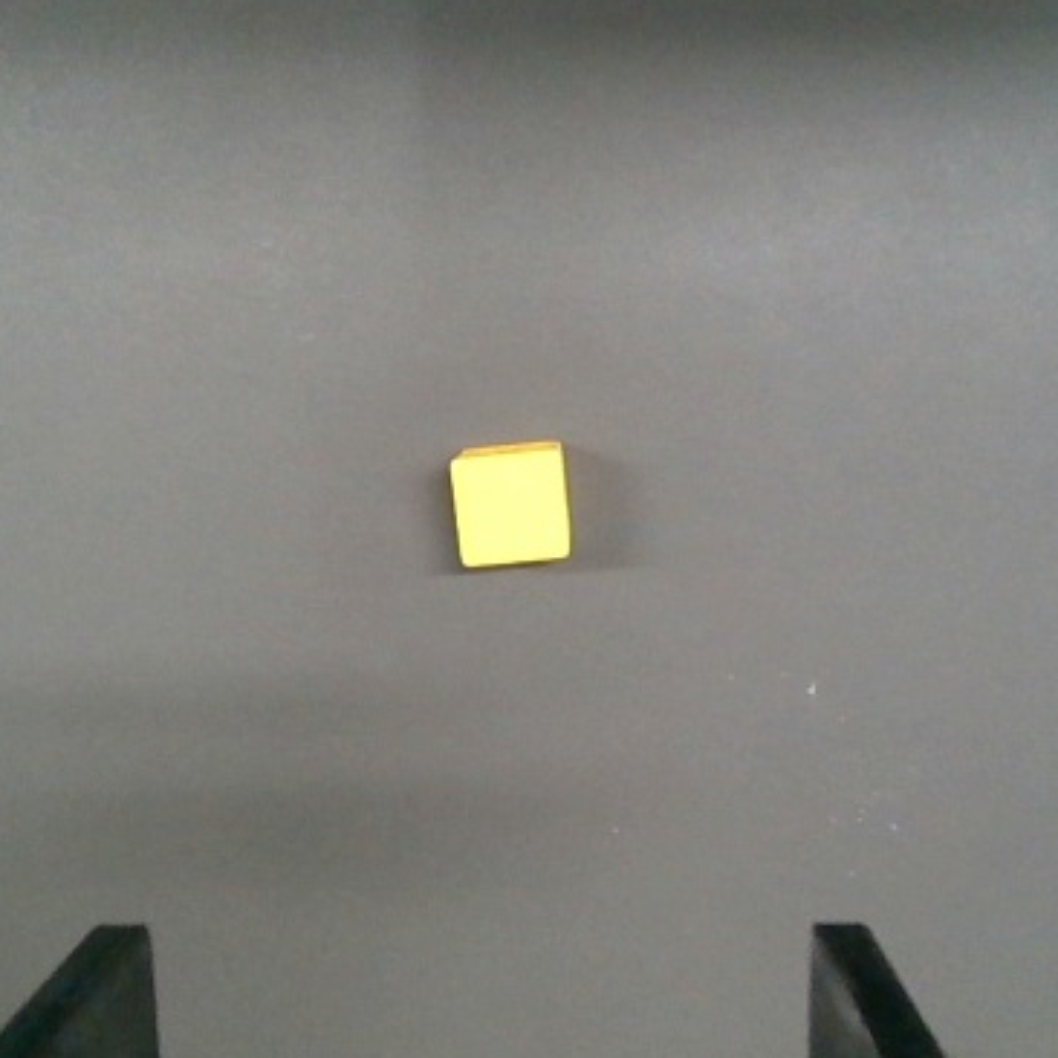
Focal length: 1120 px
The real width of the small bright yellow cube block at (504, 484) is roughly 50 millimeters.
